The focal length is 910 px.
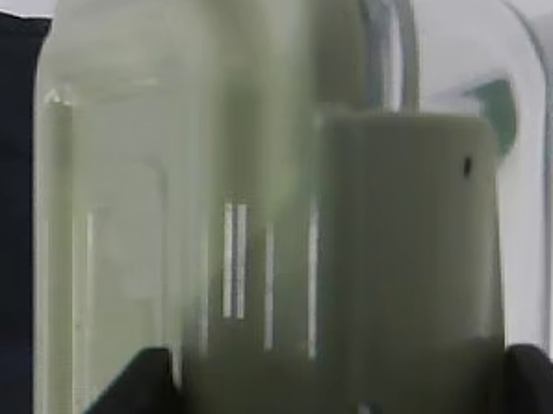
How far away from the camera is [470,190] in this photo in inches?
4.01

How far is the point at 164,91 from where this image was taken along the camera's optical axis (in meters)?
0.121

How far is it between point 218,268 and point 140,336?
0.110ft

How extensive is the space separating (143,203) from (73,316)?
0.034m

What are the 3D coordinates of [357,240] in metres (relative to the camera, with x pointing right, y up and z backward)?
(0.009, -0.004, -0.096)

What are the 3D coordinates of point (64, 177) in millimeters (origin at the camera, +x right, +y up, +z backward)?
(-35, 5, -155)

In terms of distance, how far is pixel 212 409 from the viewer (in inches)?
4.21

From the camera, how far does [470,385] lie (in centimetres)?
10.3

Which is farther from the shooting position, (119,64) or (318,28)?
(119,64)

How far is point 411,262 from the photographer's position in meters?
0.098

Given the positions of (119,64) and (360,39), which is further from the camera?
(119,64)

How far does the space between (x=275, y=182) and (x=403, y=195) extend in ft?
0.046

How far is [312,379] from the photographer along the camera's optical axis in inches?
3.87

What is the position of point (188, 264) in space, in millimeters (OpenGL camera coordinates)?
(-11, -7, -110)

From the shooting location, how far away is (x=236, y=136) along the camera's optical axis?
10.3 cm

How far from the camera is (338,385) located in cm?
9.8

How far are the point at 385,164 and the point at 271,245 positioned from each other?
0.051 feet

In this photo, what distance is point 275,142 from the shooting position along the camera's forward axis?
0.100 meters
